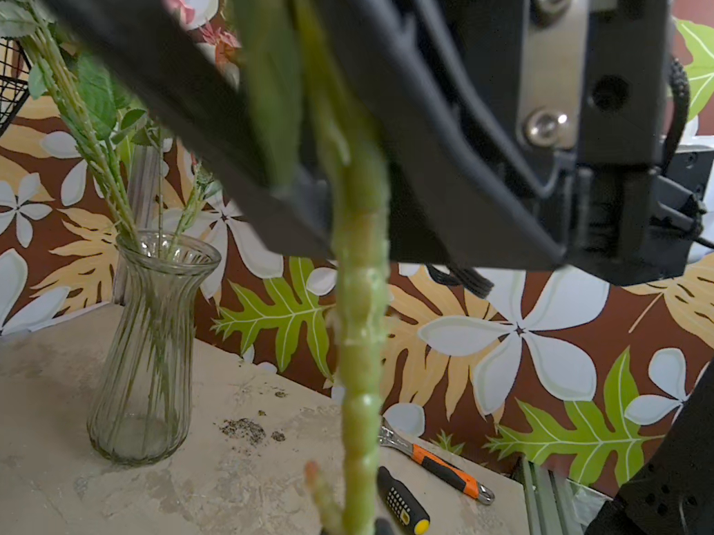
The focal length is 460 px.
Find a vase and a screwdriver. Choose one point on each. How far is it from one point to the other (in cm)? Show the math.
Vase: pixel (139, 420), depth ≈ 46.7 cm
Screwdriver: pixel (410, 515), depth ≈ 49.9 cm
Difference across the image ≈ 29.6 cm
Depth difference = 49.9 − 46.7 = 3.2 cm
Distance = √(difference across the image² + depth difference²) = √(29.6² + 3.2²) = 29.8 cm
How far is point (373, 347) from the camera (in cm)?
6.9
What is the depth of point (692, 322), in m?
0.617
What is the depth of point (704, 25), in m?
0.552
